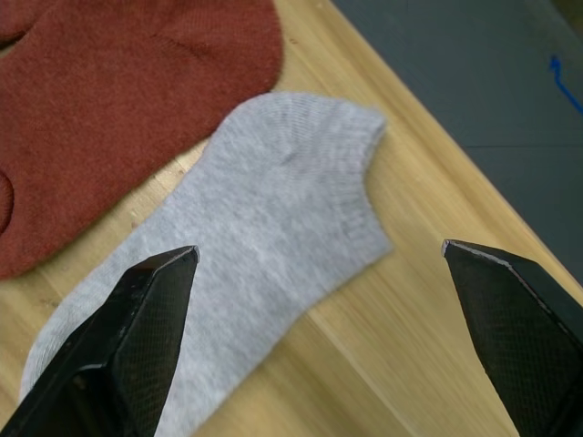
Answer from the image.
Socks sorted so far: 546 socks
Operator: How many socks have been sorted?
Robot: So far, 546 socks have been sorted.
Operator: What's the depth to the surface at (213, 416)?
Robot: It's about 15.7 cm away.
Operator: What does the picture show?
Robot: A grey ankle sock lies on a light wooden surface beside rust-red knitted fabric, with two black gripper fingers in the foreground.
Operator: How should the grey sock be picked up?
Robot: Pinch the soft fabric gently and lift it slowly so it doesn't snag or slip.
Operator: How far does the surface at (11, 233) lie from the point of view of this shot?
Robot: That's 15.3 cm.
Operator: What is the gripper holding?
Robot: Nothing, its fingers are open
